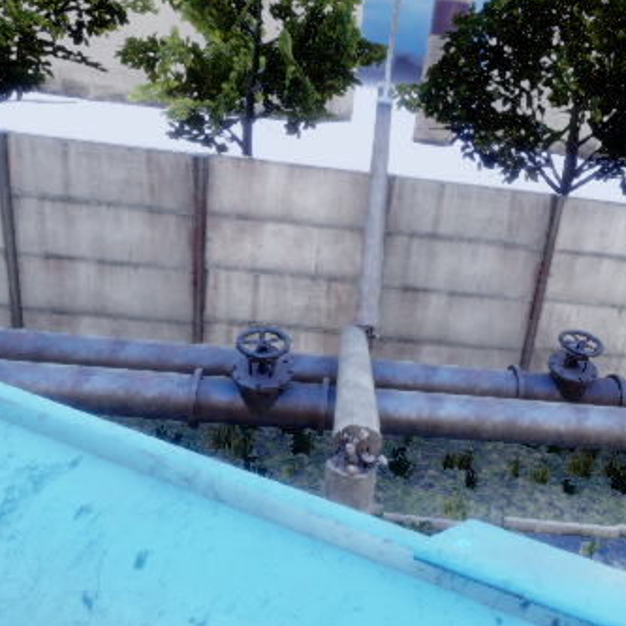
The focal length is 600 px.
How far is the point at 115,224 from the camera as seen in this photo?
395 inches

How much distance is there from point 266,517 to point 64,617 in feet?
3.41

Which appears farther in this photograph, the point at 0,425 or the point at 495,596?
the point at 0,425

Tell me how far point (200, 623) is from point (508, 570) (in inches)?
59.4

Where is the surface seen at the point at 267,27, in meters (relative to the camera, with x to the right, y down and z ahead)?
(-4.89, -33.54, 70.64)

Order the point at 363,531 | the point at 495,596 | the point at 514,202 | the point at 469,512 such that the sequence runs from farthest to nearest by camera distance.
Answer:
the point at 514,202 > the point at 469,512 > the point at 363,531 > the point at 495,596

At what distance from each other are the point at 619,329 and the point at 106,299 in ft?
29.3

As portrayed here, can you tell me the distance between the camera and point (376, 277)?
9.01 metres

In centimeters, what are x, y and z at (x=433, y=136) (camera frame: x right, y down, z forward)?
(1367, -1981, 6528)

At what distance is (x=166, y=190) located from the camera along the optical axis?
32.0 ft

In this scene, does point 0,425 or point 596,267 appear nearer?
point 0,425

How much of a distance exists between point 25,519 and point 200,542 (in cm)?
100

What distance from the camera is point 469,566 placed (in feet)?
9.71

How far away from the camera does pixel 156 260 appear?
10225 millimetres

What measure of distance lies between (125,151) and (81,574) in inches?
295

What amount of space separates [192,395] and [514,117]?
33.3ft

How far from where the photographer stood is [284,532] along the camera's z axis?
11.0 ft

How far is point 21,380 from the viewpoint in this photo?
782cm

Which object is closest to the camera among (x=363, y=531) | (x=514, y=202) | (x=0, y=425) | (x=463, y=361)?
(x=363, y=531)

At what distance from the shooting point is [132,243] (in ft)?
33.2

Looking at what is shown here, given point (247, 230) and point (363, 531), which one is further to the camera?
point (247, 230)

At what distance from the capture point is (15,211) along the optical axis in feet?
32.9

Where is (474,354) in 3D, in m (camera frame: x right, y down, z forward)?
(2.96, 0.74, 10.60)
